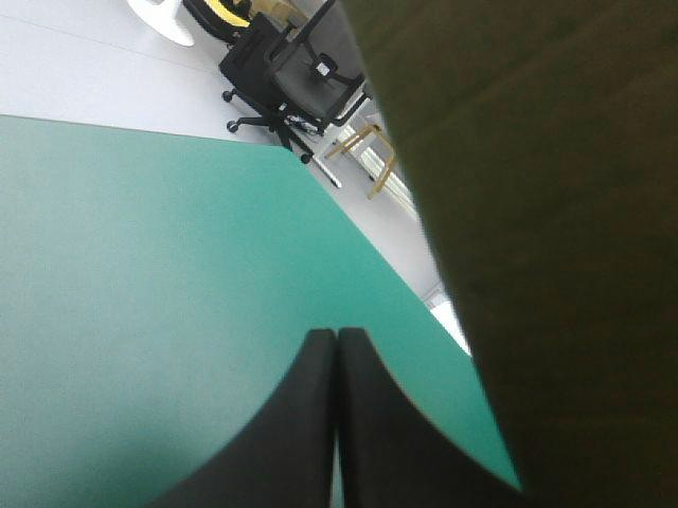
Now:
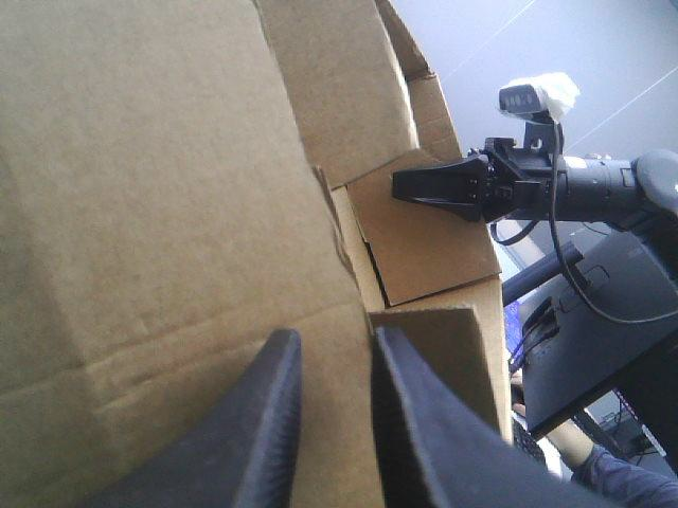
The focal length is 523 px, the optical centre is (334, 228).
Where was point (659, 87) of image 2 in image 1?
out of view
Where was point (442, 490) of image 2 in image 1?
on the gripper
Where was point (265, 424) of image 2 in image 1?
on the gripper
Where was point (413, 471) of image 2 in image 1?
on the gripper
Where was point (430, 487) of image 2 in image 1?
on the gripper
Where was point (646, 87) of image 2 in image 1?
out of view
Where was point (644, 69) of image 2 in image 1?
out of view
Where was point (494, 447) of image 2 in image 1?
on the gripper
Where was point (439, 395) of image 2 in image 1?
on the gripper
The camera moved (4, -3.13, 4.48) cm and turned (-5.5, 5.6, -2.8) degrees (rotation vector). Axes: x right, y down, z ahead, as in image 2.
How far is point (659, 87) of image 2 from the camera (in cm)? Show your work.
Same point in image 1: out of view, so can't triangulate
Depth by eye ≈ 272.1 cm
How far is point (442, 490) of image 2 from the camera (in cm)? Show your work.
Same point in image 1: it moves with the camera, so can't triangulate
Depth by eye ≈ 6.1 cm
